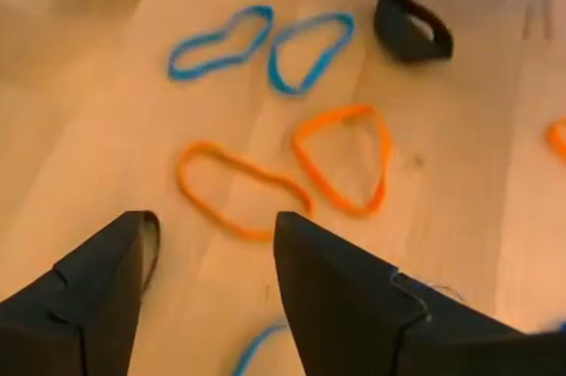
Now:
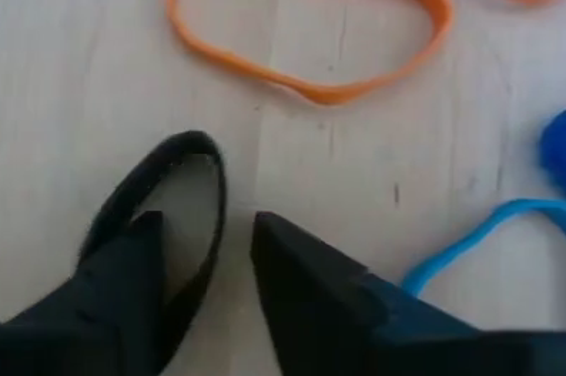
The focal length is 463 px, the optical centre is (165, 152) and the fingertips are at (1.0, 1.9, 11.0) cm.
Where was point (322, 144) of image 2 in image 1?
[239, 256]
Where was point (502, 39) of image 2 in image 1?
[340, 228]
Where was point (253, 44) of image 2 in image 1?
[217, 200]
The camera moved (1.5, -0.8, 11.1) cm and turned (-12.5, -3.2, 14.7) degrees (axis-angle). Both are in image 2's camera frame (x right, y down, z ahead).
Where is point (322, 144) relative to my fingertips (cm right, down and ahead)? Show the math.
Same point in image 1: (239, 256)
Lens distortion: small
Corrected for the turn = (239, 256) rotated by (12.5, 3.2, -14.7) degrees = (275, 130)
Parallax in x = 275 − 322 = -47 px
Pixels from centre = 275 − 165 = 110 px
Depth = (focal length × move right − pixels from centre × move ahead) ÷ parallax = (463 × 1.5 − 110 × 11.1) ÷ (-47) = (694.5 − 1221) ÷ (-47) = -526.5 ÷ (-47) = 11.2 cm
Right of the camera = (x − centre x) × depth ÷ focal length = (322 − 165) × 11.2 ÷ 463 = 3.8 cm
Down from the camera = (y − centre y) × depth ÷ focal length = (144 − 152) × 11.2 ÷ 463 = -0.2 cm
Offset = (right, down, depth) − fingertips = (3.8, -0.2, 11.2) − (1.0, 1.9, 11.0) = (2.8, -2.1, 0.2) cm
Is that point where the fingertips would close? no
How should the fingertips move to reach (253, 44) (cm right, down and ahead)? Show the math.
Same point in image 1: (217, 200)
Lens distortion: small
Corrected for the turn = (217, 200) rotated by (12.5, 3.2, -14.7) degrees = (241, 81)
Parallax in y = 81 − 44 = 37 px
Pixels from centre = 81 − 152 = -71 px
Depth = (focal length × move down − pixels from centre × move ahead) ÷ parallax = (463 × (-0.8) − (-71) × 11.1) ÷ 37 = (-370.4 − (-788.1)) ÷ 37 = 417.7 ÷ 37 = 11.3 cm
Right of the camera = (x − centre x) × depth ÷ focal length = (253 − 165) × 11.3 ÷ 463 = 2.1 cm
Down from the camera = (y − centre y) × depth ÷ focal length = (44 − 152) × 11.3 ÷ 463 = -2.6 cm
Offset = (right, down, depth) − fingertips = (2.1, -2.6, 11.3) − (1.0, 1.9, 11.0) = (1.1, -4.5, 0.3) cm
Is that point where the fingertips would close? no
